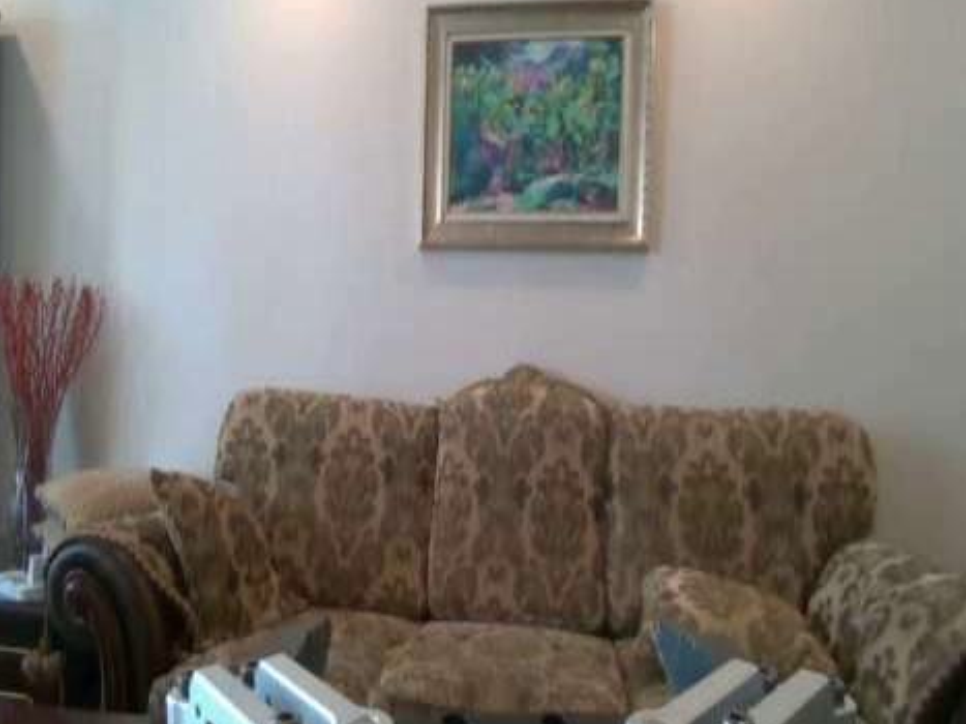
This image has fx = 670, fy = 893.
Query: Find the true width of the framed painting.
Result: 77 centimetres
